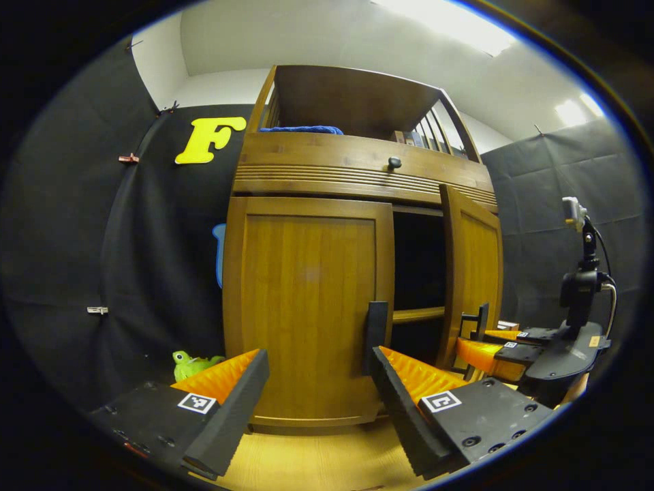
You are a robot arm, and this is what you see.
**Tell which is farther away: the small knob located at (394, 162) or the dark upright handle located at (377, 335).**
small knob

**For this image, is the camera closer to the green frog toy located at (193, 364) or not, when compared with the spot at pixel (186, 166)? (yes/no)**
Yes

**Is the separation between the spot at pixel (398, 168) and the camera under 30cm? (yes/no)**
No

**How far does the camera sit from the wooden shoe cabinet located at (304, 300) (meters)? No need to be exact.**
0.33

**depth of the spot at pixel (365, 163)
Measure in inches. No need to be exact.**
15

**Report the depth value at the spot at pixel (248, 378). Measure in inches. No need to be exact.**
4

